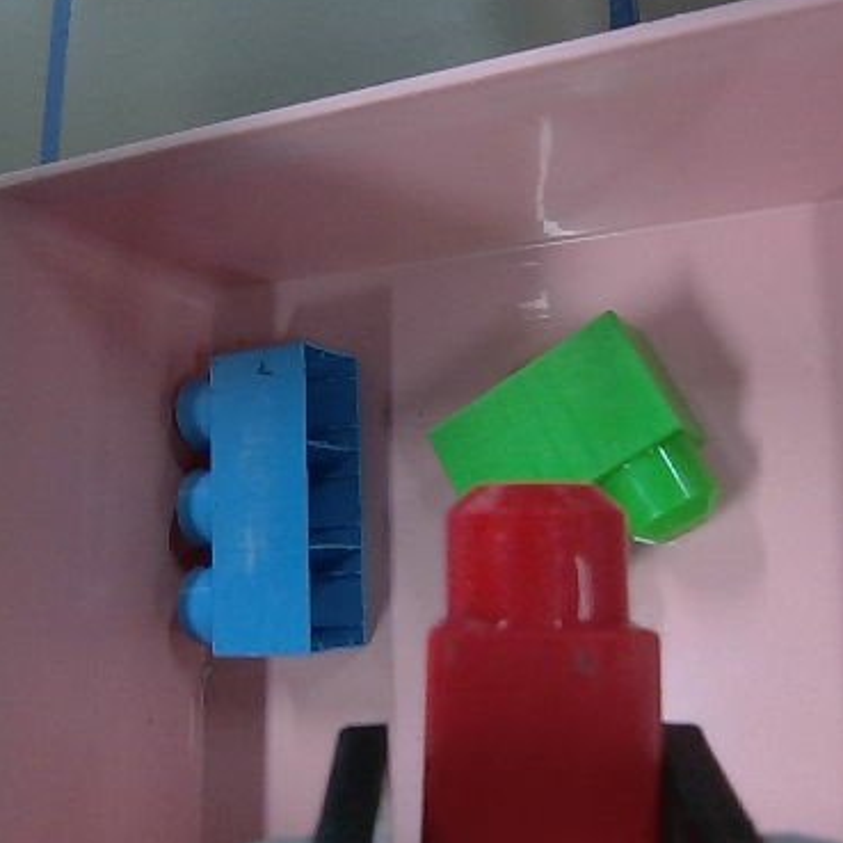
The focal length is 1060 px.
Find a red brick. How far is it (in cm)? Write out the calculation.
Position in the image: (538, 700)
Endpoints: (424, 700), (662, 708)
Size in the image = sqrt((662 - 424)**2 + (708 - 700)**2) = 238 px
Physical size ~ 3.2 cm
Depth = focal length * physical size / size in the image = 1060 * 3.2 / 238 = 14.3 cm
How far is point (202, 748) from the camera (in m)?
0.363
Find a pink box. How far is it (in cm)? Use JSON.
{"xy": [803, 108], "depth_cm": 24.3}
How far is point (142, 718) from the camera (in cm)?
34.0
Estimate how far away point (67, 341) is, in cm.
32.3
